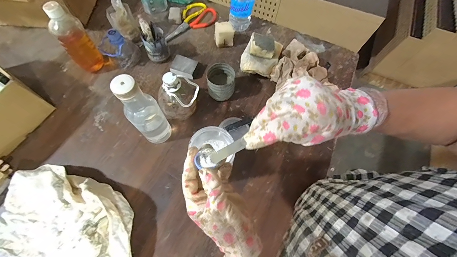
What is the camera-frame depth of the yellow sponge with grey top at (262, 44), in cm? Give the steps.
Opposite edges: (262, 34), (262, 58)
True size across the line of sight ≈ 6.2 cm
Size in pixels = 58 − 34 = 24 px
Focal length ≈ 210 px
Depth = focal length × true size / size in pixels = 210 × 6.2 / 24 = 54.2 cm
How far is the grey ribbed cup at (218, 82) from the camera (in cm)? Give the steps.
Opposite edges: (220, 62), (220, 101)
True size across the line of sight ≈ 10.3 cm
Size in pixels = 101 − 62 = 39 px
Depth = focal length × true size / size in pixels = 210 × 10.3 / 39 = 55.5 cm
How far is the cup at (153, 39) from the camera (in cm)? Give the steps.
Opposite edges: (140, 15), (156, 63)
True size across the line of sight ≈ 14.2 cm
Size in pixels = √((156 − 140)² + (63 − 15)²) = 51 px
Depth = focal length × true size / size in pixels = 210 × 14.2 / 51 = 58.5 cm
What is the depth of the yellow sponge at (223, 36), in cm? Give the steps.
Opposite edges: (224, 21), (224, 47)
True size across the line of sight ≈ 7.9 cm
Size in pixels = 47 − 21 = 26 px
Depth = focal length × true size / size in pixels = 210 × 7.9 / 26 = 63.8 cm
